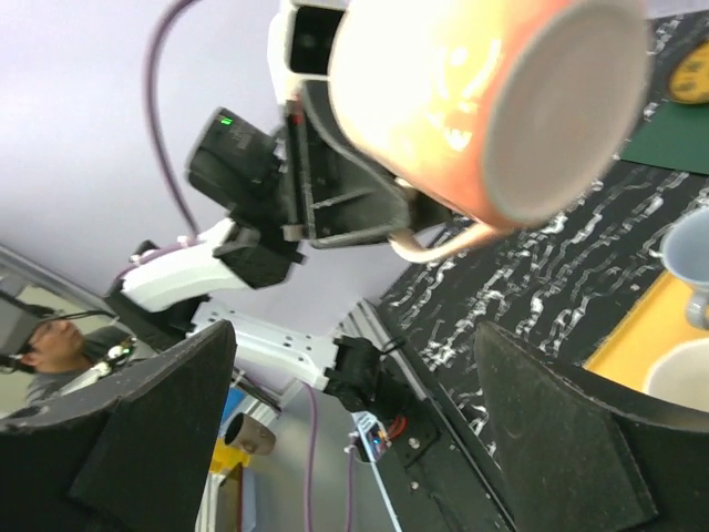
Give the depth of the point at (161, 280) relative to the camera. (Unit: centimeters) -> 47.8 centimeters
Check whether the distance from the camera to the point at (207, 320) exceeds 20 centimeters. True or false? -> True
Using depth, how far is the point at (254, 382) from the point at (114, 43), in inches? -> 26.2 inches
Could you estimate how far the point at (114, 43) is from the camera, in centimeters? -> 64.9 centimeters
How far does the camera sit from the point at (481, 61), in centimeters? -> 12.0 centimeters
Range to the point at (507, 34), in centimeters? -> 11.5 centimeters
